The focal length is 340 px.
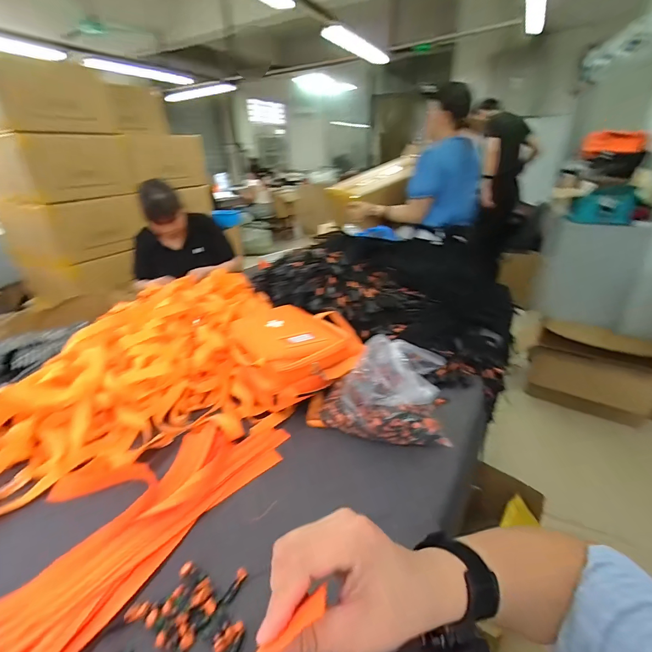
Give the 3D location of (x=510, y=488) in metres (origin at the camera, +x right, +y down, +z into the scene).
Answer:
(0.577, 0.510, 1.068)

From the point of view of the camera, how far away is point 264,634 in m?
0.198

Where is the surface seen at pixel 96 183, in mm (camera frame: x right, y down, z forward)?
(-1285, -799, 1912)

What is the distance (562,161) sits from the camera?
219.3 centimetres

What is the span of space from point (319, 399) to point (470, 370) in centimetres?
37.7

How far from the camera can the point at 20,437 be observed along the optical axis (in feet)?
2.085

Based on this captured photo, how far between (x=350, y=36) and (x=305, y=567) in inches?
101.76

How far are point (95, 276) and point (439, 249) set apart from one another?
6.087 feet

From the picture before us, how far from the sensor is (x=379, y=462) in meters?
0.647

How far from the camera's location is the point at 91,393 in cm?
69.2

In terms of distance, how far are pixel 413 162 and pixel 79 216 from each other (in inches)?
68.37

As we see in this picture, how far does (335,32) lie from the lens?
203.2cm

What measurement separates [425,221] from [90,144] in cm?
177.8

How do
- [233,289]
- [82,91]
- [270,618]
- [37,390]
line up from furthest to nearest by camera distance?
[82,91], [233,289], [37,390], [270,618]

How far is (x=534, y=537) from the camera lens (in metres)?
0.358

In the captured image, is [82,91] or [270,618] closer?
[270,618]

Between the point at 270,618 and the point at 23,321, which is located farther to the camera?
the point at 23,321

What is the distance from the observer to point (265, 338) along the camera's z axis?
811 mm

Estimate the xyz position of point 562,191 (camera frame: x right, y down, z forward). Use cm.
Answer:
(118.0, -67.1, 169.9)

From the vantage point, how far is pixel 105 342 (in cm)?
77.7

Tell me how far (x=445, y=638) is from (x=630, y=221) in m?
1.787

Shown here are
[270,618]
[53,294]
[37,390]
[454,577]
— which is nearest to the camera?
[270,618]

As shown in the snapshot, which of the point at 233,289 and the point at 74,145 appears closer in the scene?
the point at 233,289
